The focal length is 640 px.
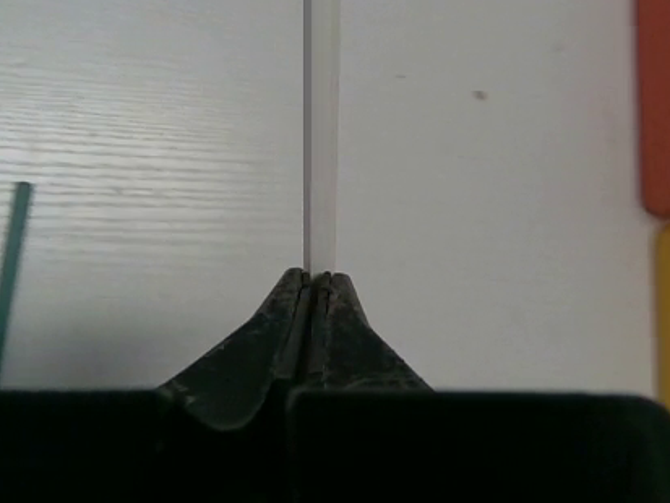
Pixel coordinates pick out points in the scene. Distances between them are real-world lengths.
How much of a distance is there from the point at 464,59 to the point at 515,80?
3.9 cm

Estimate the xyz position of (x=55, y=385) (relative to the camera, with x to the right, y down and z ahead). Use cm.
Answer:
(-11.9, 5.7, 27.4)

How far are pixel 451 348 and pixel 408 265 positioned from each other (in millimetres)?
55

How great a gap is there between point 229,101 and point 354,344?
9.14 inches

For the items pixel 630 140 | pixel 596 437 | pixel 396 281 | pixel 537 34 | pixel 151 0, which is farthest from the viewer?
pixel 630 140

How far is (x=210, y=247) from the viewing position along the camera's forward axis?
30.3 centimetres

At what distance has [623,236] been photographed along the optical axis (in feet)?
1.396

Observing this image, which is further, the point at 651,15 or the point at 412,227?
the point at 651,15

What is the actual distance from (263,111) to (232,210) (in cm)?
5.2

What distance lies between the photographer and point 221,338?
0.306 m

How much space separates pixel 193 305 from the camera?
300 mm

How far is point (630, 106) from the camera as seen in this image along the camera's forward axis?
43.0 cm

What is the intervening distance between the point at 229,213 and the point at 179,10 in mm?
99

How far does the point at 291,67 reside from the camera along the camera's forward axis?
32.1cm

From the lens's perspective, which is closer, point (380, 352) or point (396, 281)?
point (380, 352)

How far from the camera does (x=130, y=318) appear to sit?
0.287 meters

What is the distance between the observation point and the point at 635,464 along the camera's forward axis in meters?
0.032

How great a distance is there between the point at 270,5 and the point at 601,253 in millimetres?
263

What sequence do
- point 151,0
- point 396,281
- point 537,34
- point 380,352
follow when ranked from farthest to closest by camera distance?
point 537,34 > point 396,281 > point 151,0 > point 380,352

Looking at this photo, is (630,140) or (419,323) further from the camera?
(630,140)

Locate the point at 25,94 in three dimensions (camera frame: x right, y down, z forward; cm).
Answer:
(-13.2, -6.7, 26.7)

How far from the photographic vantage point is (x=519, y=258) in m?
0.387

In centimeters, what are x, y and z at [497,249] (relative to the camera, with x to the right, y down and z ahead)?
(9.7, -0.2, 37.9)
